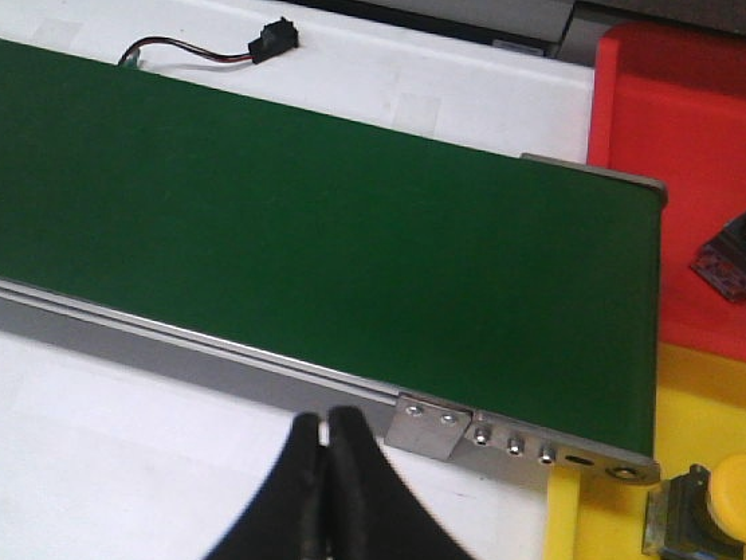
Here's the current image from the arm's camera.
(1) Give me the depth of the yellow button.
A) 0.268 m
B) 0.586 m
C) 1.281 m
Solution: A)
(2) As viewed from the wrist camera, by how much is the yellow button above or below the gripper's line?
A) 0.097 m up
B) 0.097 m down
Solution: B)
(3) Relative to my fingertips, how far to the side is the yellow button?
A) 0.162 m left
B) 0.162 m right
Solution: B)
